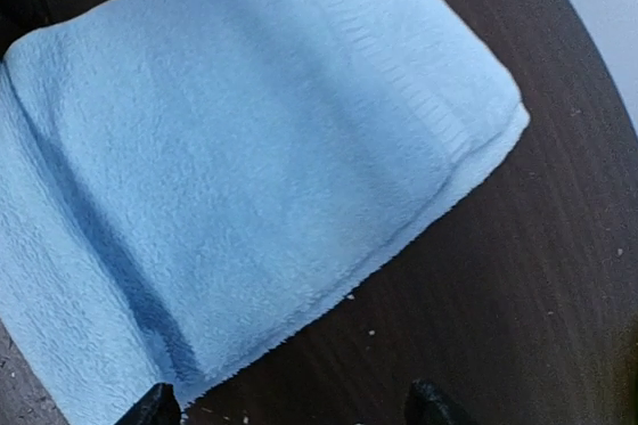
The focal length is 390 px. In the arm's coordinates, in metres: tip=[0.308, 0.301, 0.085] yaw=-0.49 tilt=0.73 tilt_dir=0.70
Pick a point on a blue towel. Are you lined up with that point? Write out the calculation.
Blue towel: pixel (205, 153)
Going straight down, the gripper lands at: (246, 366)
Error right in the image ≈ -0.020 m
Error up in the image ≈ 0.088 m
Image right, in the arm's axes = (cos(yaw), sin(yaw)) = (cos(-0.49), sin(-0.49)) = (0.882, -0.471)
Image up, in the arm's axes = (-sin(yaw), cos(yaw)) = (0.471, 0.882)
Move = error right × image right + error up × image up = -0.020 × (0.882, -0.471) + 0.088 × (0.471, 0.882) = (0.024, 0.087) m
Target = tip + move = (0.308, 0.301) + (0.024, 0.087) = (0.332, 0.388) m
Length of the move = √(0.024² + 0.087²) = 0.090 m
Lined up (within 0.02 m)? 0.090 ≥ 0.02, so no
